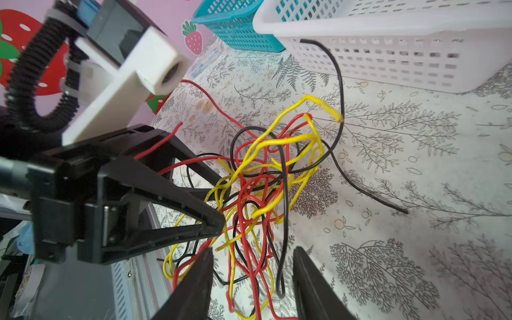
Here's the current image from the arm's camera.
Question: Needed: the hand-frame displacement taking the fingertips to the white basket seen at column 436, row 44.
A. left by 14 centimetres, then down by 10 centimetres, then forward by 9 centimetres
B. right by 14 centimetres, then up by 10 centimetres, then forward by 9 centimetres
C. left by 14 centimetres, then up by 10 centimetres, then forward by 9 centimetres
D. right by 14 centimetres, then down by 10 centimetres, then forward by 9 centimetres
Answer: B

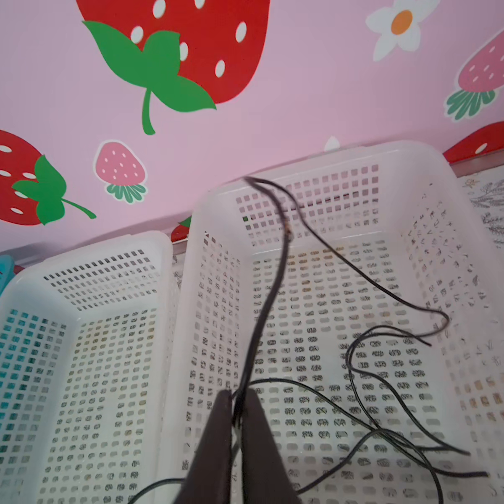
Question: Needed: the hand-frame displacement taking the fingertips to the outer white basket seen at column 49, row 434.
A. right by 24 centimetres, then up by 28 centimetres, then forward by 16 centimetres
B. right by 24 centimetres, then down by 28 centimetres, then forward by 16 centimetres
C. left by 24 centimetres, then down by 28 centimetres, then forward by 16 centimetres
D. left by 24 centimetres, then up by 28 centimetres, then forward by 16 centimetres
Answer: C

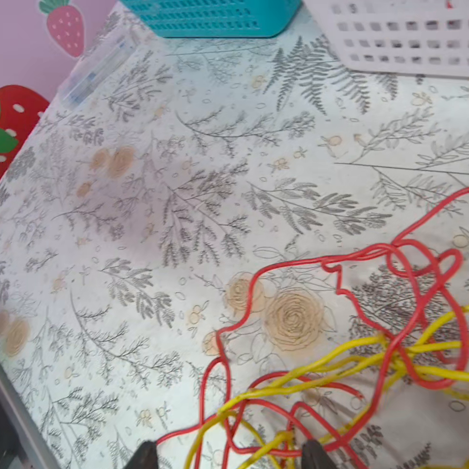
Question: Needed: the hand-frame displacement taking the fingertips to the teal basket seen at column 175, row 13.
A. left by 5 centimetres, then up by 16 centimetres, then forward by 35 centimetres
B. right by 5 centimetres, then up by 16 centimetres, then forward by 35 centimetres
C. left by 5 centimetres, then down by 16 centimetres, then forward by 35 centimetres
D. right by 5 centimetres, then down by 16 centimetres, then forward by 35 centimetres
Answer: A

